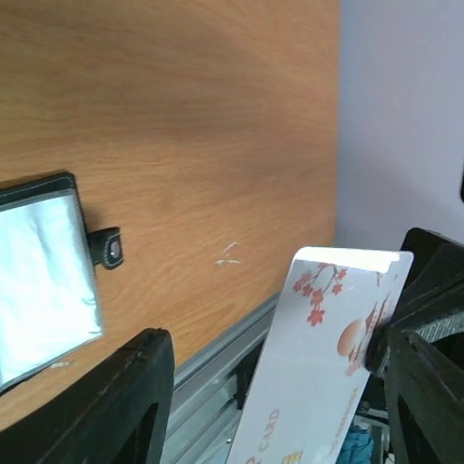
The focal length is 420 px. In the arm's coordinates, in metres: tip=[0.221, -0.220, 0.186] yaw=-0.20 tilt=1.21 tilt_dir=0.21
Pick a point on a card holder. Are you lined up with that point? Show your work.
Card holder: pixel (16, 254)
Spot straight below the gripper: left of the picture
Offset right in the picture ≈ 0.056 m
Offset up in the picture ≈ -0.002 m
Picture right, in the arm's axes = (cos(yaw), sin(yaw)) = (cos(-0.20), sin(-0.20)) = (0.980, -0.199)
Picture up, in the arm's axes = (-sin(yaw), cos(yaw)) = (0.199, 0.980)
Move = offset right × picture right + offset up × picture up = 0.056 × (0.980, -0.199) + (-0.002) × (0.199, 0.980) = (0.054, -0.013) m
Target = tip + move = (0.221, -0.220) + (0.054, -0.013) = (0.275, -0.233) m
Length of the move = √(0.054² + (-0.013)²) = 0.056 m
Lined up (within 0.02 m)? 0.056 ≥ 0.02, so no
